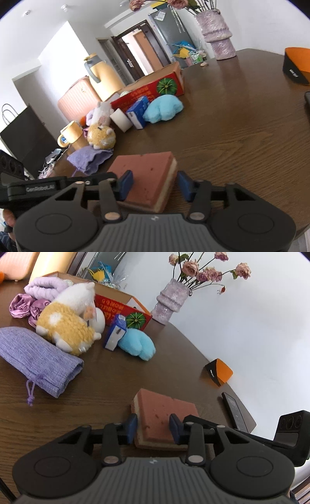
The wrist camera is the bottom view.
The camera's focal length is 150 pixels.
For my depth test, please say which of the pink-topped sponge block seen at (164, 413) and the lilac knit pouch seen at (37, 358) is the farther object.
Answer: pink-topped sponge block
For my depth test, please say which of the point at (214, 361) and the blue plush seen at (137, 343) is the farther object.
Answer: point at (214, 361)
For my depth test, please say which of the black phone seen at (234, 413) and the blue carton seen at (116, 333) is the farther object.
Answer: black phone
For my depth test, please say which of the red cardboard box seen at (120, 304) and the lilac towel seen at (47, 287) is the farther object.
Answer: red cardboard box
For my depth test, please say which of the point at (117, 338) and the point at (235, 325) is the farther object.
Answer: point at (235, 325)
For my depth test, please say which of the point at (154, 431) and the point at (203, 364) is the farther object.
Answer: point at (203, 364)
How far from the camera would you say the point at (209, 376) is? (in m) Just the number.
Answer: 0.512
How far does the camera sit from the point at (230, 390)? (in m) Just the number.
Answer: 0.545
